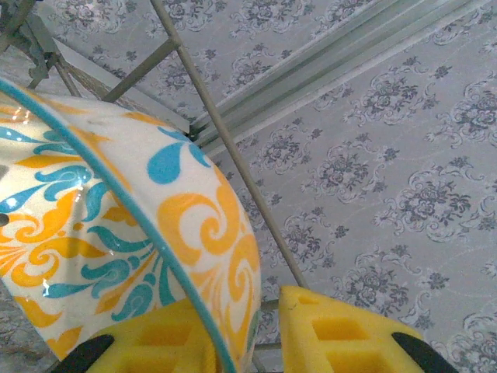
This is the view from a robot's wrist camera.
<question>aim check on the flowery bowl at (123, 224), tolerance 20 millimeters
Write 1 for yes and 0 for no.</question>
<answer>0</answer>
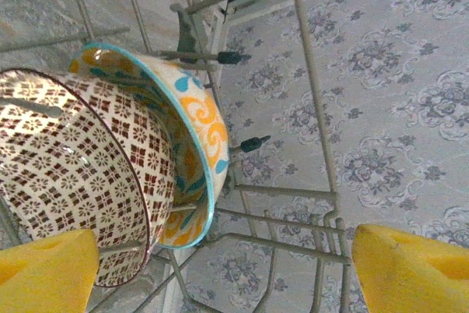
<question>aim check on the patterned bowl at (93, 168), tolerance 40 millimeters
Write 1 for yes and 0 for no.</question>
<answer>0</answer>
